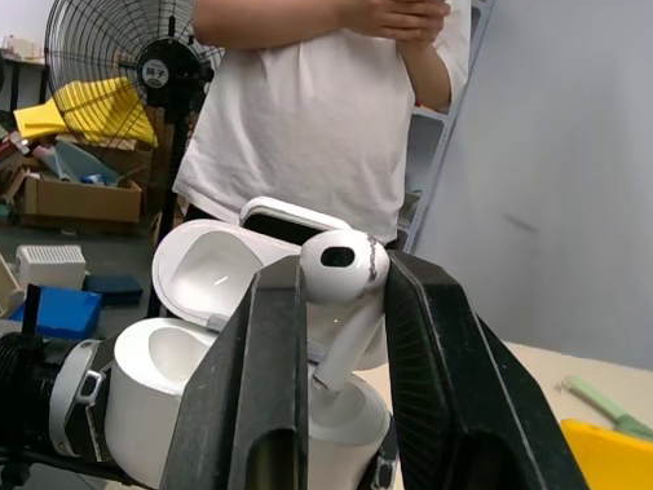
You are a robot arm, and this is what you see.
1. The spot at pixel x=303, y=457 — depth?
The depth is 60 millimetres.
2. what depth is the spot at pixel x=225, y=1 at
849 millimetres from the camera.
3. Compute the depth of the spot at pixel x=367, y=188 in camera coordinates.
951 millimetres or so.
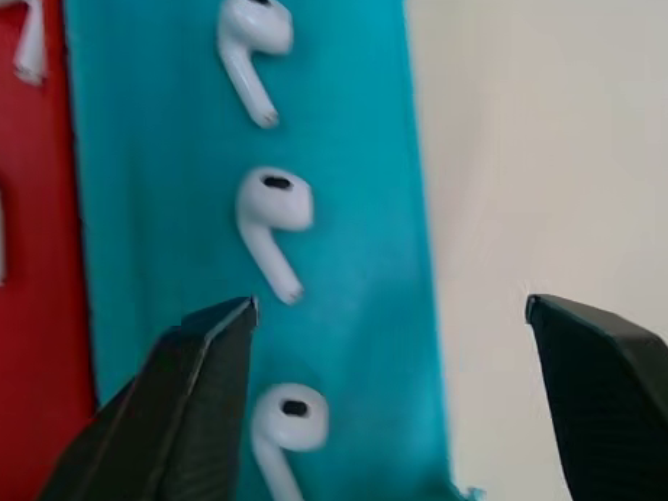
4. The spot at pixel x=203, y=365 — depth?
The depth is 72 millimetres.
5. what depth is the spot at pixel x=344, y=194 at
170 millimetres from the camera.
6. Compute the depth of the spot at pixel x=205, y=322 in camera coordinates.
83 millimetres or so.
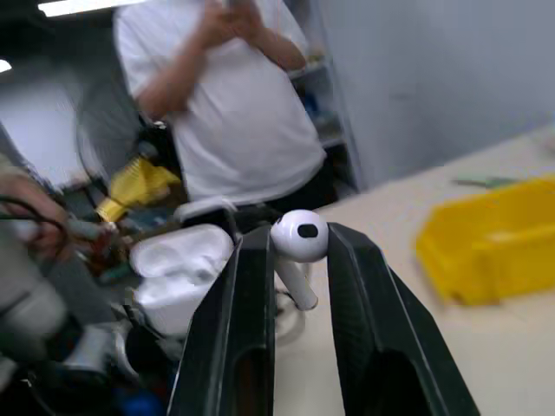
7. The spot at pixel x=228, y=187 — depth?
The depth is 1027 millimetres.
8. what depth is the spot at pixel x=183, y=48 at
893 millimetres from the camera.
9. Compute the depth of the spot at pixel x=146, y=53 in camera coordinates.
937 millimetres or so.
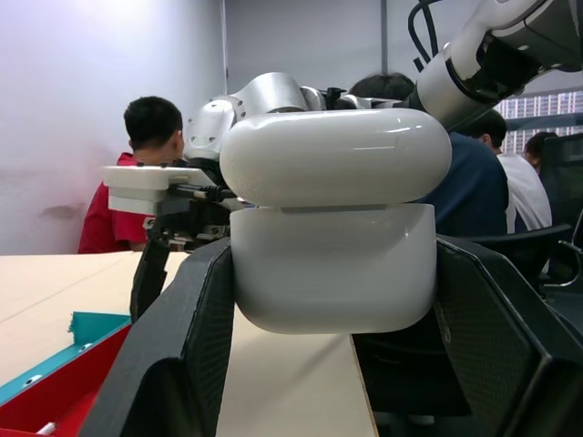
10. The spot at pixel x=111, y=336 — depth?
The depth is 270 millimetres.
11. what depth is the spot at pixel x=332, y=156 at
76 millimetres from the camera.
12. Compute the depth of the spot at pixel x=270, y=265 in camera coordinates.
86 millimetres or so.
